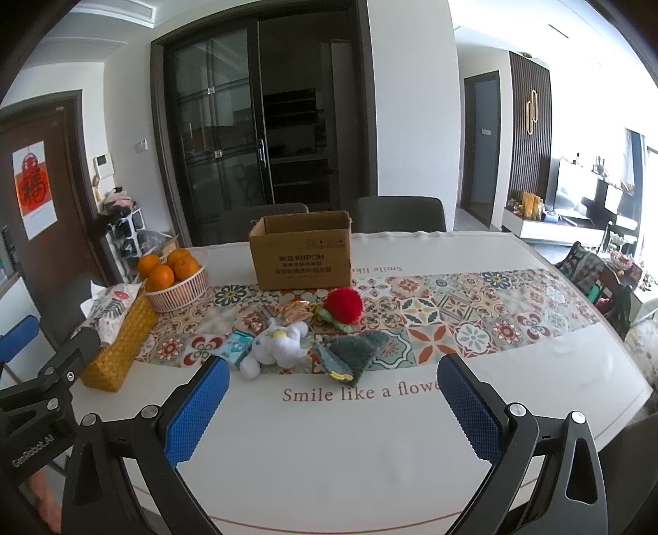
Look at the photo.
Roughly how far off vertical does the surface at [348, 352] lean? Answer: 62°
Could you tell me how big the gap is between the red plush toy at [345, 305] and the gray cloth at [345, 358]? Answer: 0.054 meters
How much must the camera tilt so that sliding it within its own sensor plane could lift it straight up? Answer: 30°
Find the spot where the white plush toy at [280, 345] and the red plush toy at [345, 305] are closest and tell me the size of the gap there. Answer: 0.048 meters
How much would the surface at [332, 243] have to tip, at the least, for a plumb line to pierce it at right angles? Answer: 89°
